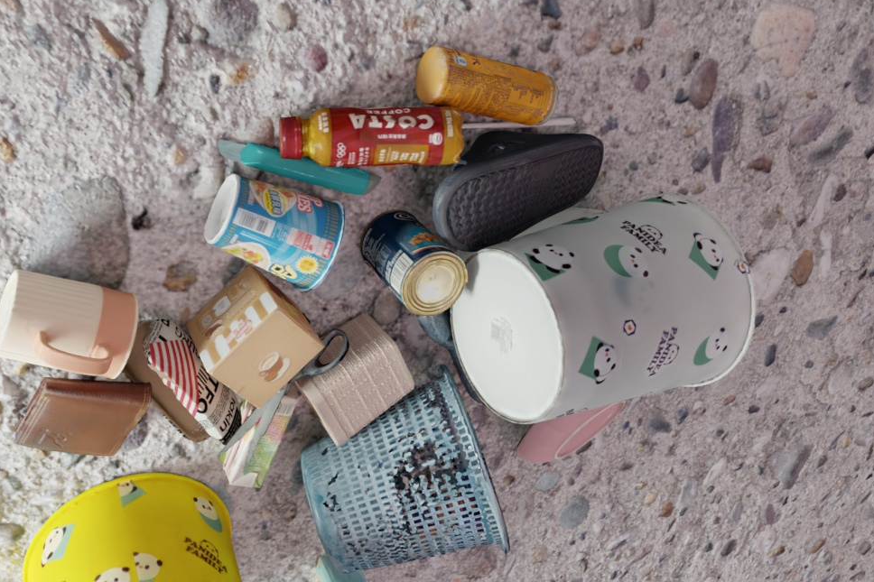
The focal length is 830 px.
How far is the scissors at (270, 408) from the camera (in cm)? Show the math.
Edges: (344, 332), (222, 459)
Actual size across the view: about 18.2 cm
Apparent size = sqrt((344 - 222)^2 + (459 - 332)^2) = 176 px
Depth = focal length * actual size / apparent size = 830 * 18.2 / 176 = 85.8 cm
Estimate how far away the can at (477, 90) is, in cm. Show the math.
Edges: (416, 71), (555, 102)
Actual size across the view: about 14.6 cm
Apparent size = sqrt((555 - 416)^2 + (102 - 71)^2) = 142 px
Depth = focal length * actual size / apparent size = 830 * 14.6 / 142 = 85.3 cm
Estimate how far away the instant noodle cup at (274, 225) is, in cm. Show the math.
Edges: (211, 206), (336, 253)
Actual size across the view: about 12.9 cm
Apparent size = sqrt((336 - 211)^2 + (253 - 206)^2) = 134 px
Depth = focal length * actual size / apparent size = 830 * 12.9 / 134 = 79.9 cm
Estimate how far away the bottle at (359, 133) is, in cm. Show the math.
Edges: (280, 138), (463, 136)
Actual size across the view: about 17.8 cm
Apparent size = sqrt((463 - 280)^2 + (138 - 136)^2) = 183 px
Depth = focal length * actual size / apparent size = 830 * 17.8 / 183 = 80.7 cm
